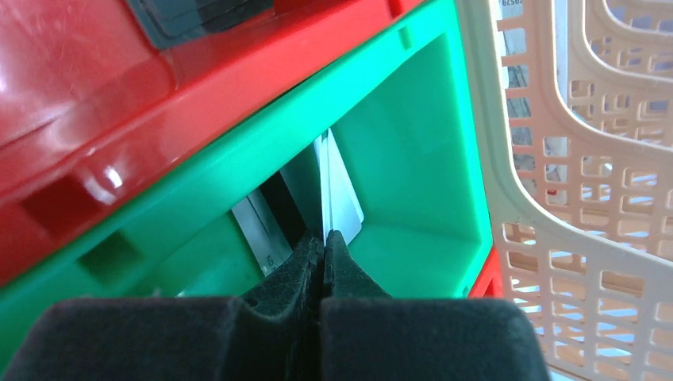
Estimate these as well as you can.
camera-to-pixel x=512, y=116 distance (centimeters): 21.6
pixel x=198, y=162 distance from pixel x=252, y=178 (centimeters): 1.1
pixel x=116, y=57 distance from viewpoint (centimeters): 11.2
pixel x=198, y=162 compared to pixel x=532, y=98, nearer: pixel x=198, y=162
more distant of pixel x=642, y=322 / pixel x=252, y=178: pixel x=642, y=322
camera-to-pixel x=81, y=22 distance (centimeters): 10.4
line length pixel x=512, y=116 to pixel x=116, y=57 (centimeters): 21.0
